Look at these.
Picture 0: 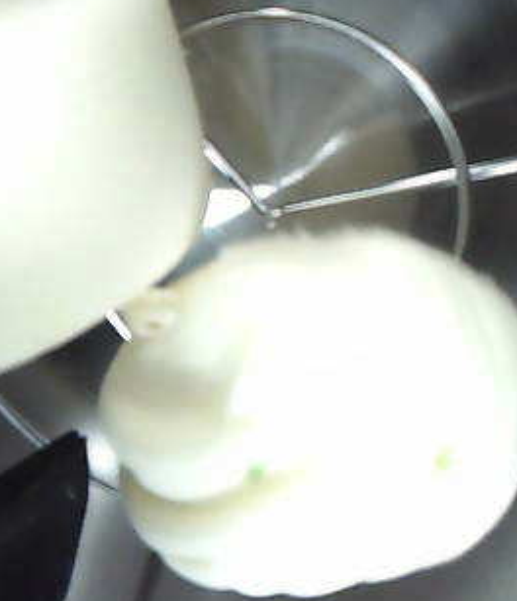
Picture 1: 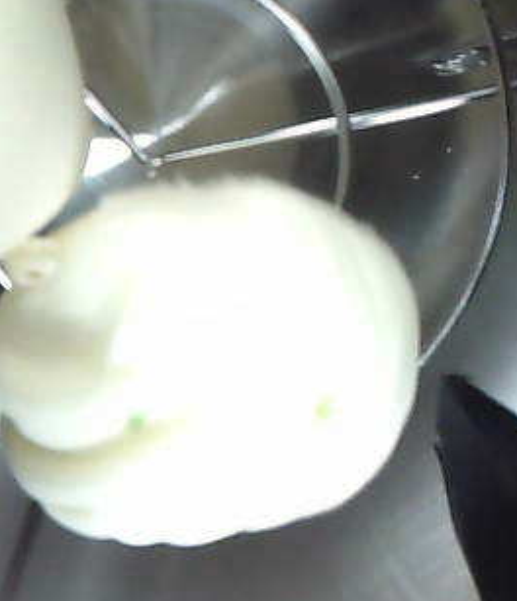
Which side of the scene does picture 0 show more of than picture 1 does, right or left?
Left
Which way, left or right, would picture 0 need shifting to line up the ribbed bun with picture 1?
Left
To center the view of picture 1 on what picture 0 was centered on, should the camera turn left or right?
Left
